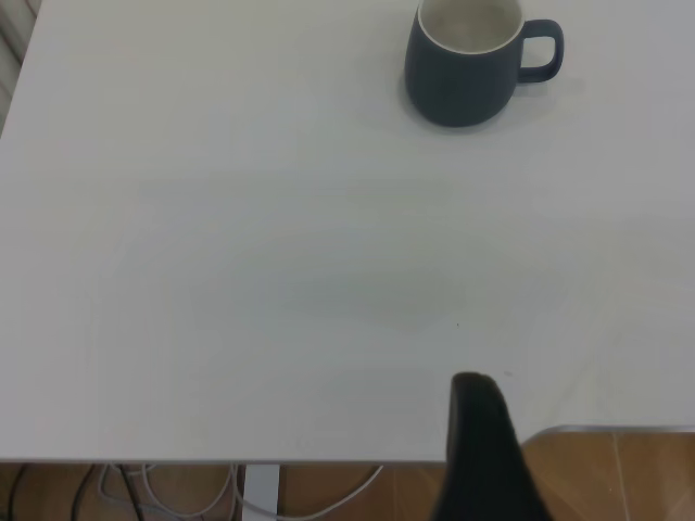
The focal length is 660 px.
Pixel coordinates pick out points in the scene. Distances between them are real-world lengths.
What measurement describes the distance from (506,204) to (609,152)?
0.328 ft

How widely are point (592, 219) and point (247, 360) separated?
0.937 ft

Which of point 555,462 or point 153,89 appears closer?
point 153,89

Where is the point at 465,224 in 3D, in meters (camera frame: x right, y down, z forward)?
(0.087, -0.035, 0.523)

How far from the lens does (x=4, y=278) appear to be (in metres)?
0.514

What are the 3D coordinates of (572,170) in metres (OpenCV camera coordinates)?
(0.176, -0.079, 0.541)

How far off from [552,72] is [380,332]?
274 mm

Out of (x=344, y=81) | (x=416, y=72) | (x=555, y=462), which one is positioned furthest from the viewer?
(x=555, y=462)

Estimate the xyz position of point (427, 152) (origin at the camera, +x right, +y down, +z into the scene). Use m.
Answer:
(0.060, -0.097, 0.554)

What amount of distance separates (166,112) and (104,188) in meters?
0.088

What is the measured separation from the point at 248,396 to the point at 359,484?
857 millimetres

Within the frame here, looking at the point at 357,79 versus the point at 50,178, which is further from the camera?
the point at 357,79

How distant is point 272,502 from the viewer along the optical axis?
125.2cm

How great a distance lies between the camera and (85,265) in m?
0.517

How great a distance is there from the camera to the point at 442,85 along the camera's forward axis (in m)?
0.521

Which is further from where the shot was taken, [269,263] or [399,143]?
[399,143]

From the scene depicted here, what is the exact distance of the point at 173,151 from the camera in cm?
56.2

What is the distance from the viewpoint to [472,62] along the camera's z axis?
492 mm

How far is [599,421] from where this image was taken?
0.451 meters

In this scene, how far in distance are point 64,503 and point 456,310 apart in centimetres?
111.4

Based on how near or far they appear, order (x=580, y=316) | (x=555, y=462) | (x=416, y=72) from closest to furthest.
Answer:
(x=580, y=316), (x=416, y=72), (x=555, y=462)

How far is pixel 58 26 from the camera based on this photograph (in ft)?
2.057

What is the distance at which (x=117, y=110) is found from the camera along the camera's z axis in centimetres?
58.2
